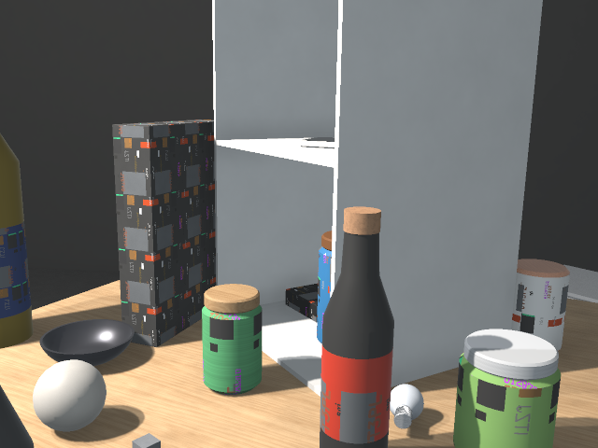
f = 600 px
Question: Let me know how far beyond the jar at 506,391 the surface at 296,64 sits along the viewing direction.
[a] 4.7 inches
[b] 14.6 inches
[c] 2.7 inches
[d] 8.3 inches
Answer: [b]

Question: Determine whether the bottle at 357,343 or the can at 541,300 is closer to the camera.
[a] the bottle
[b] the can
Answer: [a]

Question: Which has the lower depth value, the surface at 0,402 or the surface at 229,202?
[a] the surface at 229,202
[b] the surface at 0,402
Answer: [b]

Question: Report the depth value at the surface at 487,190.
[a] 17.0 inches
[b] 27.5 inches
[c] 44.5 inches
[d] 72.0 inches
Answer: [b]

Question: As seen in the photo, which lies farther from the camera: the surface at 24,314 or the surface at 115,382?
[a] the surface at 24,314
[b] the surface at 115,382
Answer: [a]

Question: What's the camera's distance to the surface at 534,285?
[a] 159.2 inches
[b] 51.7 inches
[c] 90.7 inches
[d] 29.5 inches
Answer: [d]

